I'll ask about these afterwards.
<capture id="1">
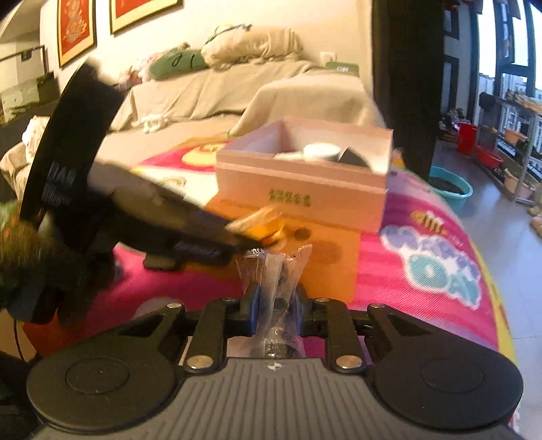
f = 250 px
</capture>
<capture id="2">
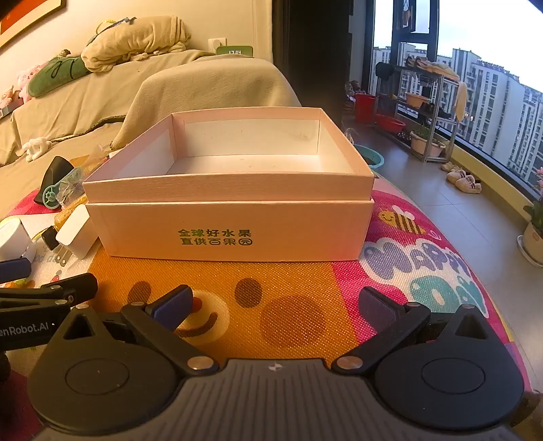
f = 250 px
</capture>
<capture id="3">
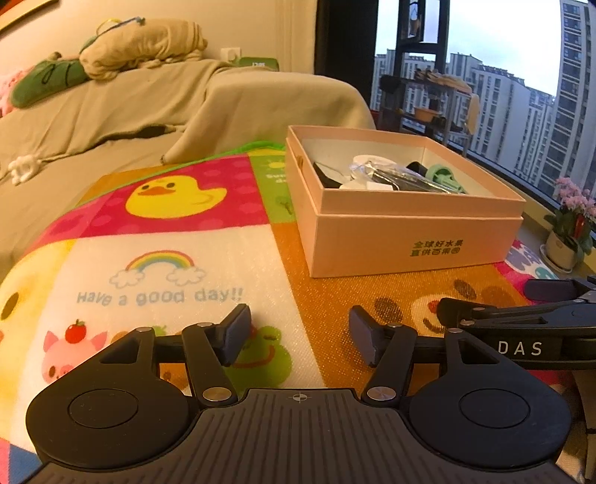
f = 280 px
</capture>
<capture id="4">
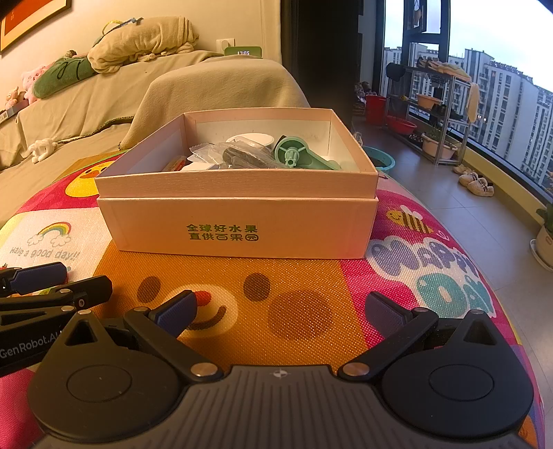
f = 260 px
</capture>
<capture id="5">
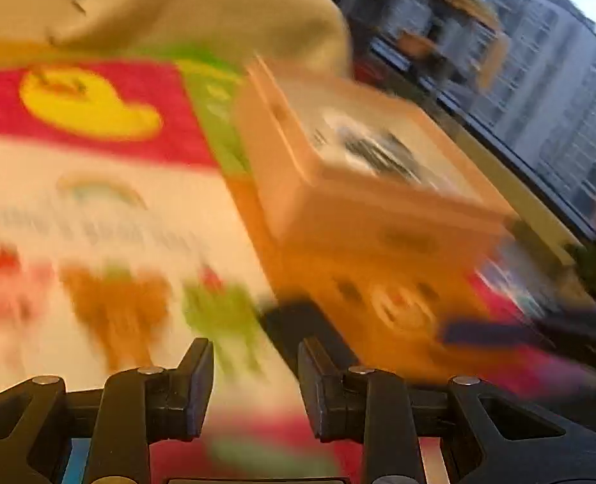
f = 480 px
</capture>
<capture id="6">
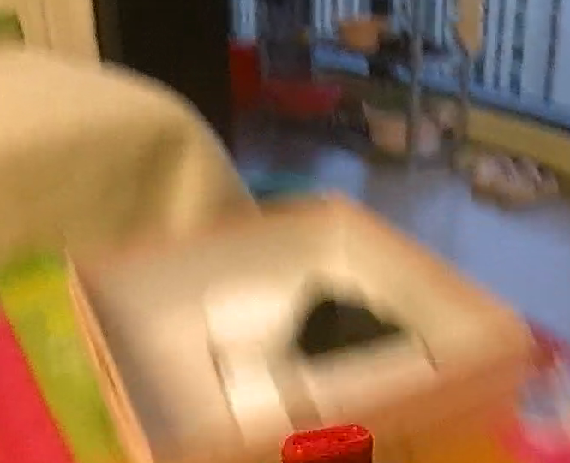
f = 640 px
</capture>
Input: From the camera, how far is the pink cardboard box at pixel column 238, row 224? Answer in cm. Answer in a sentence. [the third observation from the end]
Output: The camera's distance to the pink cardboard box at pixel column 238, row 224 comes out to 16.6 cm.
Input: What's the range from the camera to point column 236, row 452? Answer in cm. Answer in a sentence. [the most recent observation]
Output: Looking through the camera, point column 236, row 452 is about 24.1 cm away.
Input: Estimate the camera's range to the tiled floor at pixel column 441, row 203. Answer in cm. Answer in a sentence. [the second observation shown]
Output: The picture puts the tiled floor at pixel column 441, row 203 at a depth of 131.1 cm.
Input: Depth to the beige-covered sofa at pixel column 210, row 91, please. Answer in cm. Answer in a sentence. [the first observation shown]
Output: The picture puts the beige-covered sofa at pixel column 210, row 91 at a depth of 112.6 cm.
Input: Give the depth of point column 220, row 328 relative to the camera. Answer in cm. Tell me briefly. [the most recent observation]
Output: Point column 220, row 328 is at a depth of 36.1 cm.
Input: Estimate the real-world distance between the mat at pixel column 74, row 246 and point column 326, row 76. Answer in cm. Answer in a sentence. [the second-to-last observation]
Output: The direct distance between the mat at pixel column 74, row 246 and point column 326, row 76 works out to 31.3 cm.
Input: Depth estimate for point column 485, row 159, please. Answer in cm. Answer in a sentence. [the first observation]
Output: The range from the camera to point column 485, row 159 is 178.0 cm.
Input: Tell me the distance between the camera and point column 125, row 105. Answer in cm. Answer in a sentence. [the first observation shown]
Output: By my estimate, point column 125, row 105 is 128.0 cm from the camera.
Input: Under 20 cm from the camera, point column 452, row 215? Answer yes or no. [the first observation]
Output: no
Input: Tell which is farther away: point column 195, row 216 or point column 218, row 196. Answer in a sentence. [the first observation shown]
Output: Of point column 195, row 216 and point column 218, row 196, the more distant from the viewpoint is point column 218, row 196.
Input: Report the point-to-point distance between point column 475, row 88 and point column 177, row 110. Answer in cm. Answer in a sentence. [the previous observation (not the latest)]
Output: Point column 177, row 110 lies at a distance from point column 475, row 88 of about 223.9 cm.
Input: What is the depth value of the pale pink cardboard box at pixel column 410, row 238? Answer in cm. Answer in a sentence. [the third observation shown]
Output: The pale pink cardboard box at pixel column 410, row 238 is at a depth of 18.8 cm.
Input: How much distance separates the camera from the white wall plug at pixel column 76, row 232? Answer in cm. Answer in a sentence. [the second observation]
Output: The white wall plug at pixel column 76, row 232 is at a depth of 16.5 cm.
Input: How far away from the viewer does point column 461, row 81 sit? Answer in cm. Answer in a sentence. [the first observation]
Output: Relative to the camera, point column 461, row 81 sits at a depth of 233.9 cm.
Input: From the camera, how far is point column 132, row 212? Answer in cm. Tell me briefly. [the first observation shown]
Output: The camera depth at point column 132, row 212 is 11.5 cm.
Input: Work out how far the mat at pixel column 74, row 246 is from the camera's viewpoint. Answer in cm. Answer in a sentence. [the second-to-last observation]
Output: The camera's distance to the mat at pixel column 74, row 246 comes out to 23.7 cm.
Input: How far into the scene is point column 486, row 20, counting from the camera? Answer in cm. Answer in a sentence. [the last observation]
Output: The range from the camera to point column 486, row 20 is 251.1 cm.
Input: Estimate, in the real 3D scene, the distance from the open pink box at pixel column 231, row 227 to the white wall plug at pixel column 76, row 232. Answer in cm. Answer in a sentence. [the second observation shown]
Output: Measured point to point, the open pink box at pixel column 231, row 227 and the white wall plug at pixel column 76, row 232 are 14.0 cm apart.
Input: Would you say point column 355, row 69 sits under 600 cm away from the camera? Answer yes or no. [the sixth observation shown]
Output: yes
